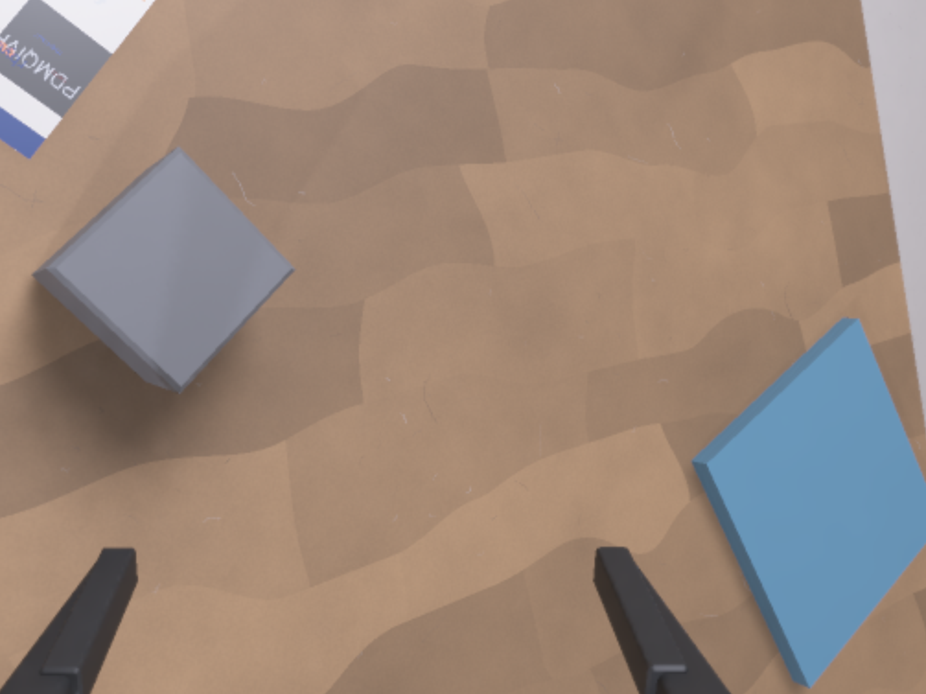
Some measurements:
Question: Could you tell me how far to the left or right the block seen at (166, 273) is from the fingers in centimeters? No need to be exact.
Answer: 4 centimeters to the left

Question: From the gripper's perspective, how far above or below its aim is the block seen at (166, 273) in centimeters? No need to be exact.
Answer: 5 centimeters up

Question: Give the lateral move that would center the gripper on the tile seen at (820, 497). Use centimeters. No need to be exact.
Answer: 16 centimeters to the right

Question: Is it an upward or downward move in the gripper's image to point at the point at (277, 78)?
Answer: up

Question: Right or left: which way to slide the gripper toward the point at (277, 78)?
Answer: left

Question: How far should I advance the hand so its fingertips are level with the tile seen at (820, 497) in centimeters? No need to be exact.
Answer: 13 centimeters

